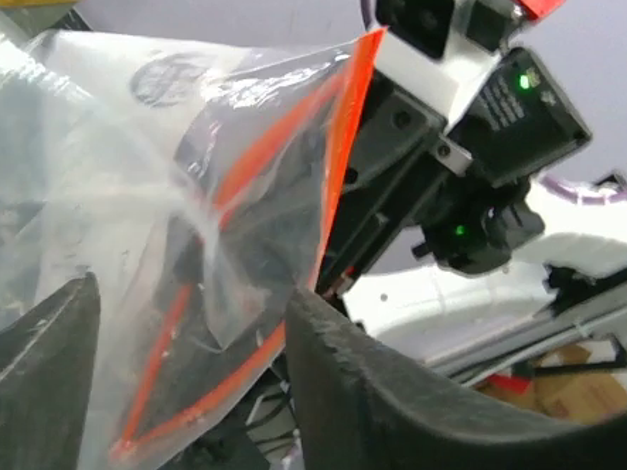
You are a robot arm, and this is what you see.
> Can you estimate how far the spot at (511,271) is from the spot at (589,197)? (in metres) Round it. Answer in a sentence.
From the spot at (589,197) to the spot at (511,271) it is 0.10 metres.
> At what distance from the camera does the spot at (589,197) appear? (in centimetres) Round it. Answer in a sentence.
Relative to the camera, the spot at (589,197) sits at a depth of 52 centimetres.
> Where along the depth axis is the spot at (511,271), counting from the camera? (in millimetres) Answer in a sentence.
The spot at (511,271) is at a depth of 593 millimetres.
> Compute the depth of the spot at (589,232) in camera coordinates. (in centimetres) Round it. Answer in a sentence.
Along the camera's viewing axis, the spot at (589,232) is 50 centimetres out.
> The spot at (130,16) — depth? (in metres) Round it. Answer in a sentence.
From the viewpoint of this photo, the spot at (130,16) is 0.78 metres away.
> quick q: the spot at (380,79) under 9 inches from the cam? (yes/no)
No.
